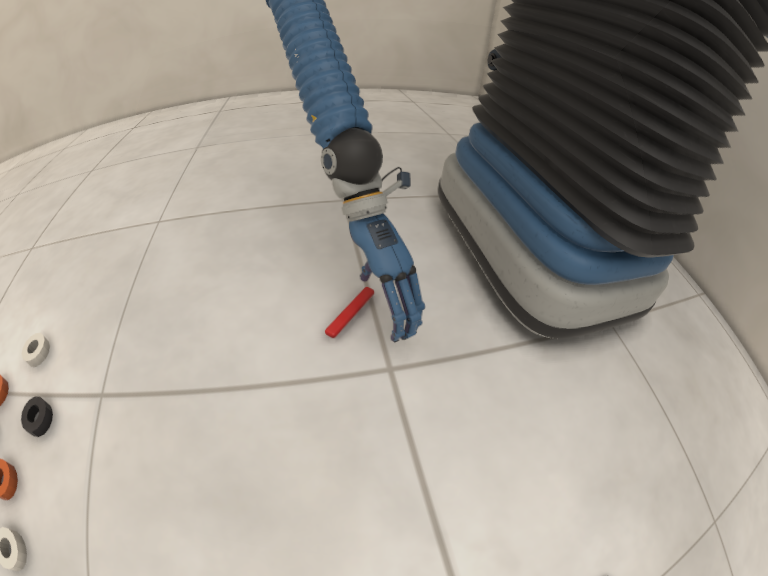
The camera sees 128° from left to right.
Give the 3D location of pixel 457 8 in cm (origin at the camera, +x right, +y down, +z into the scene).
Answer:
(42.8, -162.9, 149.9)

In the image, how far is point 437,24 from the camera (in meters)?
1.56

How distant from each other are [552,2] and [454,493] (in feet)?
2.53

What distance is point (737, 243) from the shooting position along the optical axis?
617mm

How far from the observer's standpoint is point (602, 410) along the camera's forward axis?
48.9 cm

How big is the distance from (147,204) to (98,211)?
197 mm

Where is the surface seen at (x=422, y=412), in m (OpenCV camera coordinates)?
(0.057, 0.184, 0.480)

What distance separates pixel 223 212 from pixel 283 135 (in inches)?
21.32

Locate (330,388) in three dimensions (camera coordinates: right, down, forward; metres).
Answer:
(-0.080, 0.151, 0.496)

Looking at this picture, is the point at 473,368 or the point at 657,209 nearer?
the point at 657,209

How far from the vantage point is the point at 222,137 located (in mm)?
1156

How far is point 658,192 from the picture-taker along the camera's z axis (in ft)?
1.24

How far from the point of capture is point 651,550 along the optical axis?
0.991 ft

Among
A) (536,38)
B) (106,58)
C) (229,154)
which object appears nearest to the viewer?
(536,38)

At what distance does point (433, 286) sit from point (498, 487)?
1.282 feet

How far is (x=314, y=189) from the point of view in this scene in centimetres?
89.2

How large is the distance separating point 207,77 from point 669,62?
2.04 m

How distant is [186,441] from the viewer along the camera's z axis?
15.87 inches

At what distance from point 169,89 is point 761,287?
272.5 cm

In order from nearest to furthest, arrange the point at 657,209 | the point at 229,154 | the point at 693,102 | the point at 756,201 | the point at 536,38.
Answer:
the point at 693,102, the point at 657,209, the point at 536,38, the point at 756,201, the point at 229,154

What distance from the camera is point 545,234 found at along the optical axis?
1.656 ft

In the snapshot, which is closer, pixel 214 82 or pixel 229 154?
pixel 229 154

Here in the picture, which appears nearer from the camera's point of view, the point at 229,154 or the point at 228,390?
the point at 228,390
